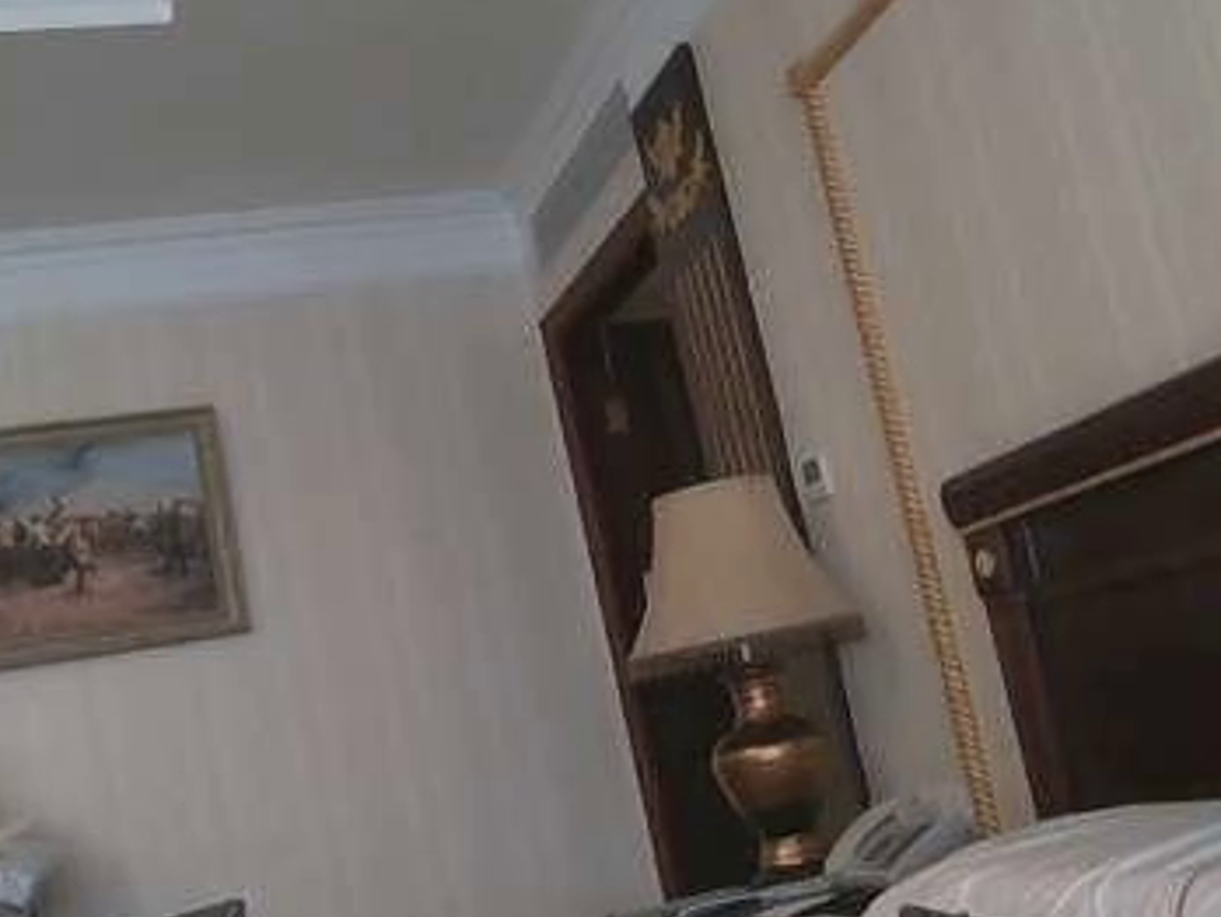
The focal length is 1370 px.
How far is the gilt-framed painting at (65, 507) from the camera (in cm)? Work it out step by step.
Physical span ≈ 60.8 cm
Opposite edges: (53, 424), (87, 656)
Span in the image = √((87 − 53)² + (656 − 424)²) = 234 px
Distance = focal length × physical span ÷ span in the image = 1370 × 60.8 ÷ 234 = 356.0 cm
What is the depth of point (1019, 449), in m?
1.922
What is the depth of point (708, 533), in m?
2.415
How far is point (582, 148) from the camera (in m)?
3.389
